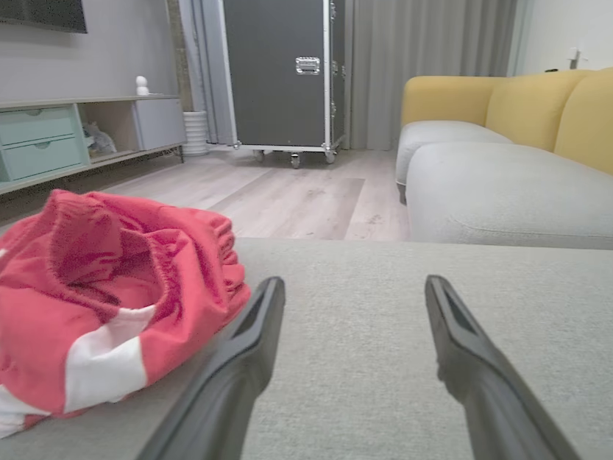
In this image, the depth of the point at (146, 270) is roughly 1.0 feet.
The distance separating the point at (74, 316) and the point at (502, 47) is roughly 12.8 feet.
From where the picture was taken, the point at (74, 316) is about 0.7 feet away.
